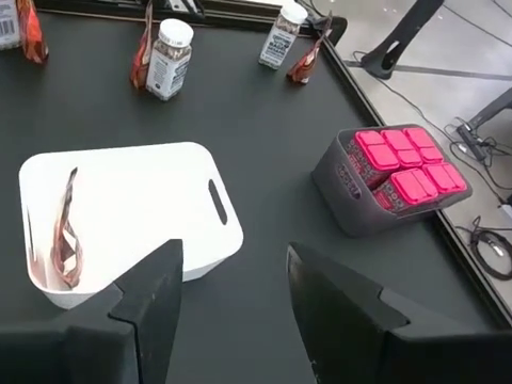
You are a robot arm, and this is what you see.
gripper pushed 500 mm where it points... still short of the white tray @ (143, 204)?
Nope.
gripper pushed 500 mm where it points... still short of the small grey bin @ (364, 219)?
Nope.
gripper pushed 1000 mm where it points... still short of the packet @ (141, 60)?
Nope.
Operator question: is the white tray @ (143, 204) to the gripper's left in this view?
Yep.
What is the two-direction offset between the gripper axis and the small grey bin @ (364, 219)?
Right 0.198 m; down 0.136 m.
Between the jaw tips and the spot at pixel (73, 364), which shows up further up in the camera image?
The jaw tips.
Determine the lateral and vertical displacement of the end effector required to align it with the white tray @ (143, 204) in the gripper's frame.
Left 0.082 m; down 0.093 m.
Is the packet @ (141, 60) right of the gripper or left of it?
Left.
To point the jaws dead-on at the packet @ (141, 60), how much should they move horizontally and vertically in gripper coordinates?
Left 0.103 m; up 0.061 m.
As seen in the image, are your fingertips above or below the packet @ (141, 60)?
Below.
